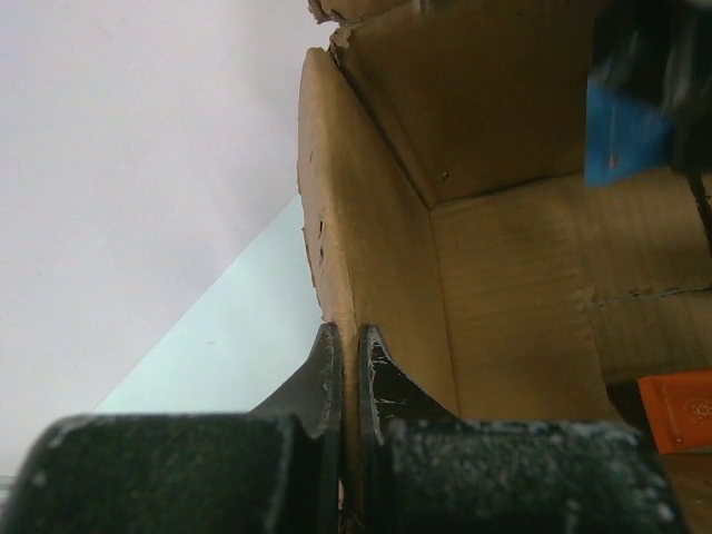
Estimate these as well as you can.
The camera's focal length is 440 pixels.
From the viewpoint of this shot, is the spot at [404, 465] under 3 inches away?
yes
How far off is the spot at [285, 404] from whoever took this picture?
roughly 3.1 inches
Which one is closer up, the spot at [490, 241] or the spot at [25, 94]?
the spot at [490, 241]
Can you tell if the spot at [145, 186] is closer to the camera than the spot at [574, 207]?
no
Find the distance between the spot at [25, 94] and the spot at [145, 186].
roughly 4.8 inches
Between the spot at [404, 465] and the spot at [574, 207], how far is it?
roughly 11.9 inches
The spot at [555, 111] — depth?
roughly 9.4 inches
